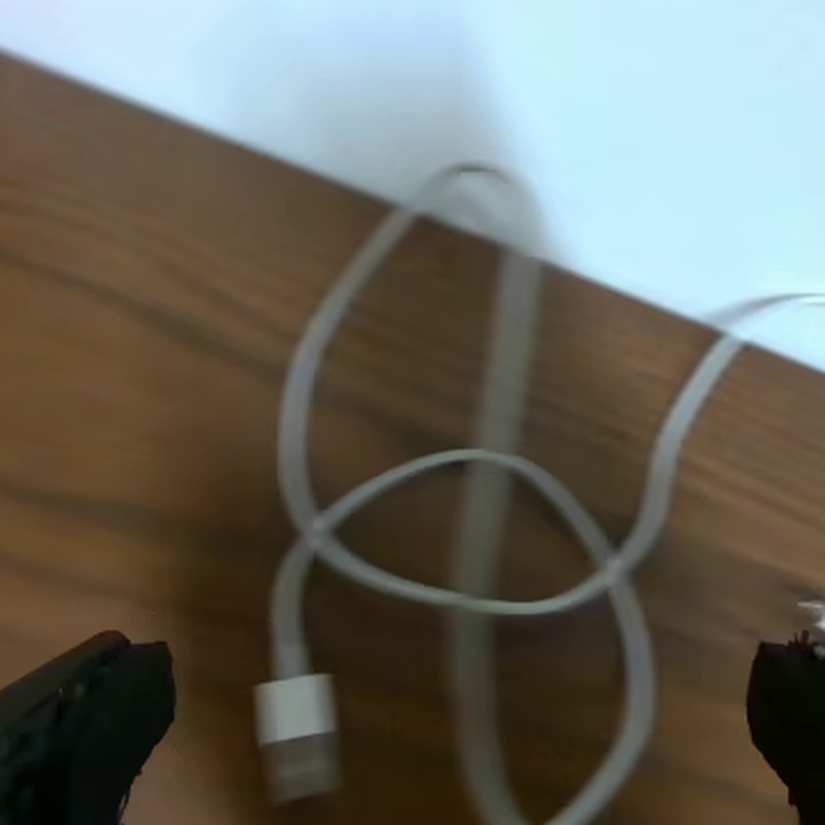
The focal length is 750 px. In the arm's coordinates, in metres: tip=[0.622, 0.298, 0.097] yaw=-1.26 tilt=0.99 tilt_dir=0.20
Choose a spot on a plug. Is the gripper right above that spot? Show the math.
Plug: at (294, 700)
Where the gripper would land: (394, 756)
Offset right in the image ≈ -0.025 m
Offset up in the image ≈ 0.012 m
Image right, in the arm's axes = (cos(yaw), sin(yaw)) = (cos(-1.26), sin(-1.26)) = (0.306, -0.952)
Image up, in the arm's axes = (-sin(yaw), cos(yaw)) = (0.952, 0.306)
Move = offset right × image right + offset up × image up = -0.025 × (0.306, -0.952) + 0.012 × (0.952, 0.306) = (0.004, 0.027) m
Goal = tip + move = (0.622, 0.298) + (0.004, 0.027) = (0.626, 0.325) m
Length of the move = √(0.004² + 0.027²) = 0.027 m
Lined up (within 0.02 m)? 0.027 ≥ 0.02, so no
